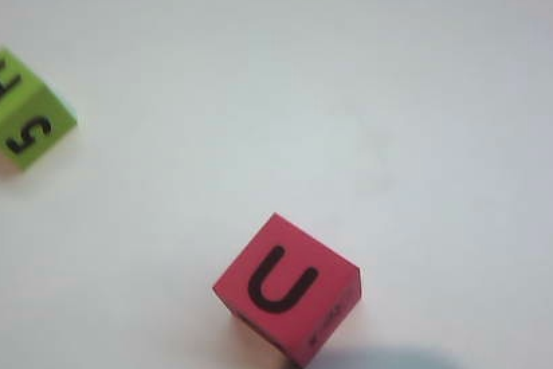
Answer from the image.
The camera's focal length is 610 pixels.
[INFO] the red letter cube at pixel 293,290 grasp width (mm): 59
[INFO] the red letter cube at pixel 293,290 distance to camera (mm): 285
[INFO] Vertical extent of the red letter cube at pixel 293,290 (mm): 50
